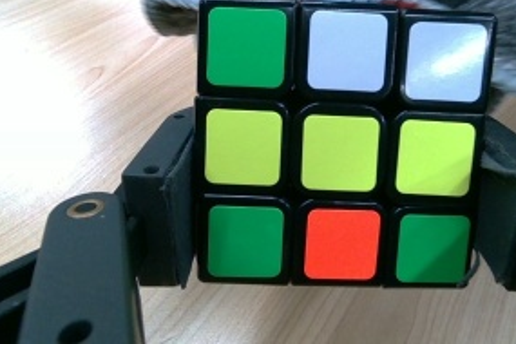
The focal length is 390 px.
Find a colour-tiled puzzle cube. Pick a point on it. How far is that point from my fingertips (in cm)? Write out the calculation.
Where the fingertips would meet: pixel (320, 133), depth ≈ 11.2 cm
Colour-tiled puzzle cube: pixel (343, 86), depth ≈ 8.2 cm
Forward = object depth − fingertip depth = 8.2 − 11.2 = -3.0 cm
Right of the fingertips ≈ 0.2 cm
Down from the fingertips ≈ -1.0 cm
Distance = √(forward² + right² + down²) = √((-3.0)² + 0.2² + (-1.0)²) = 3.2 cm
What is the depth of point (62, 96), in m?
0.240
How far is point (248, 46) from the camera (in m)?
0.081
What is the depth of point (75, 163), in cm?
20.1
